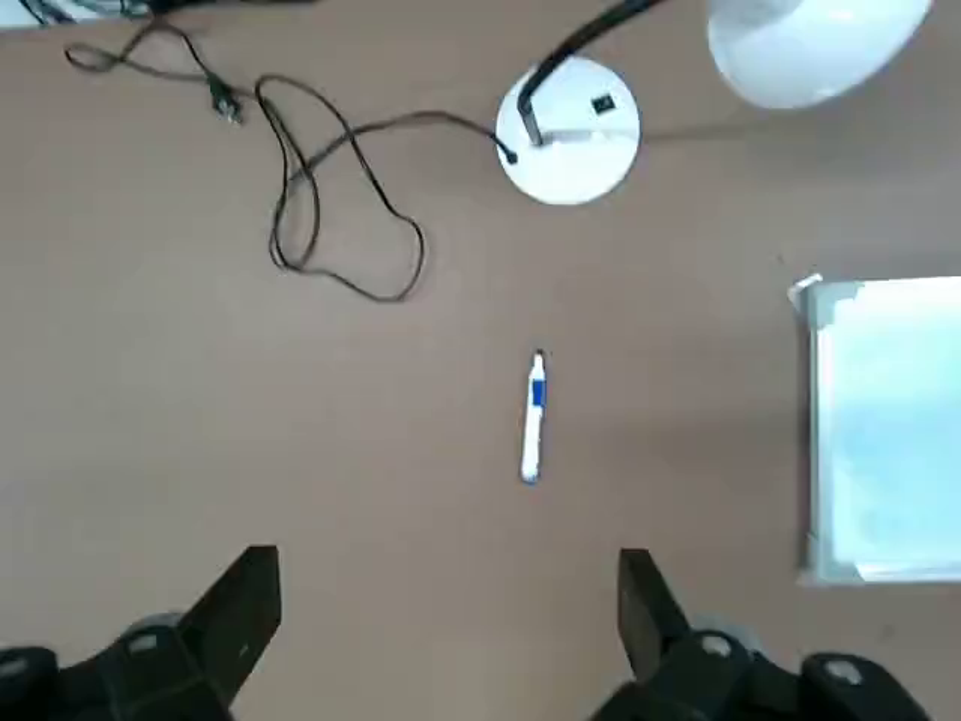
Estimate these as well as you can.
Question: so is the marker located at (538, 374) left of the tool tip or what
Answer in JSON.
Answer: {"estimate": false}

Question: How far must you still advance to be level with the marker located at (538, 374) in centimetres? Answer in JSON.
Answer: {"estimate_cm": 44.0}

